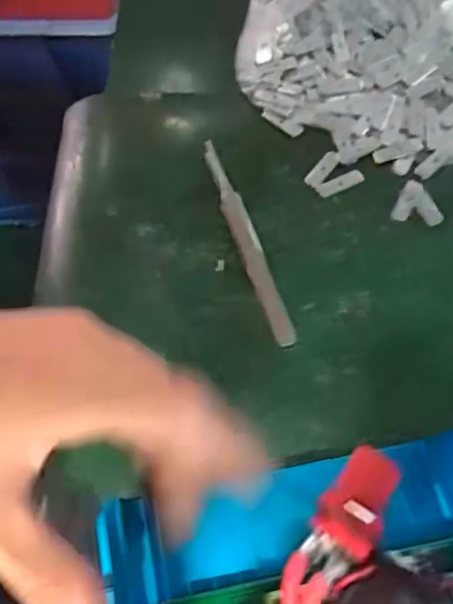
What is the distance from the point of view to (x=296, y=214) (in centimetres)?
28.7

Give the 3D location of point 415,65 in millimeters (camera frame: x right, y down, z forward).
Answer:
(111, -139, 317)

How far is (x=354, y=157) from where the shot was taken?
11.81 inches

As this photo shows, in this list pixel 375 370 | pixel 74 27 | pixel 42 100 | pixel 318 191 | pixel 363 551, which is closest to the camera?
pixel 363 551

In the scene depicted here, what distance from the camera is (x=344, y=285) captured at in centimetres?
27.5

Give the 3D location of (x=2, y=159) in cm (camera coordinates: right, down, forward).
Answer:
(-33.4, -21.3, 77.6)

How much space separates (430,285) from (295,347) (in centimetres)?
7.7

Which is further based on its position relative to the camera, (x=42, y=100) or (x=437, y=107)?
(x=42, y=100)

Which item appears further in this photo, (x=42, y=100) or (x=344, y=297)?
(x=42, y=100)

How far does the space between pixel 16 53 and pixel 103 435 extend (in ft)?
1.722

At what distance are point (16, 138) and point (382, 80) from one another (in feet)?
1.868

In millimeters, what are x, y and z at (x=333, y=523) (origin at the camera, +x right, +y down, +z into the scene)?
(29, 61, 149)

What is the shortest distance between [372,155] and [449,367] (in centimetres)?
12.2

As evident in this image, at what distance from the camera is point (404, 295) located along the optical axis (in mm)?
273

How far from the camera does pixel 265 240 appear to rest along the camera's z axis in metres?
0.284

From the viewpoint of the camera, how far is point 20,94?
0.613 meters

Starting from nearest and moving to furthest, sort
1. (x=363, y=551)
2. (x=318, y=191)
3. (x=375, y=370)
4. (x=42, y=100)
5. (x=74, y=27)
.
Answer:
(x=363, y=551)
(x=375, y=370)
(x=318, y=191)
(x=74, y=27)
(x=42, y=100)

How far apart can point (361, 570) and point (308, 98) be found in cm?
25.1

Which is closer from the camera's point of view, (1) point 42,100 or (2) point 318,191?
(2) point 318,191

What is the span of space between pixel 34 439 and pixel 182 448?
4.8cm

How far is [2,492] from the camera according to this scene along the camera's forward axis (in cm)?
16.3

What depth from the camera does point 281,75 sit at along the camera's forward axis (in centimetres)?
31.0

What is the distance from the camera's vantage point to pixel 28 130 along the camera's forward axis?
27.48 inches
